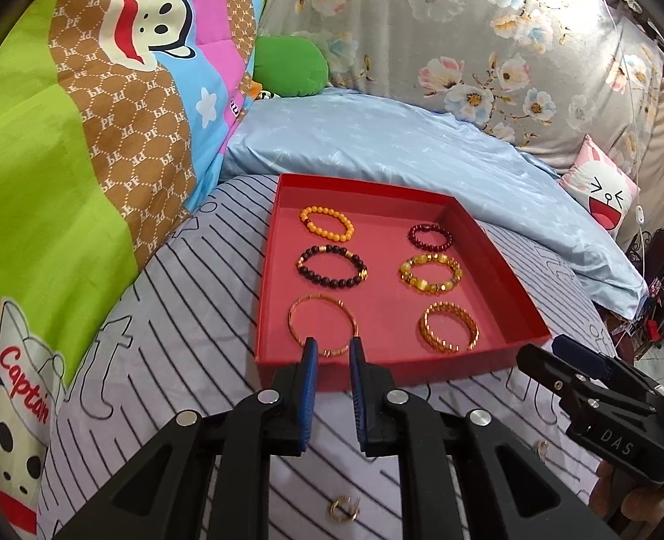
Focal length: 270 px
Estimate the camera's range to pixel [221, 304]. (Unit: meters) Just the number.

0.216

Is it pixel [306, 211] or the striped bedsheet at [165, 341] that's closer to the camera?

striped bedsheet at [165, 341]

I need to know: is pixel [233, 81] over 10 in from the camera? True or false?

True.

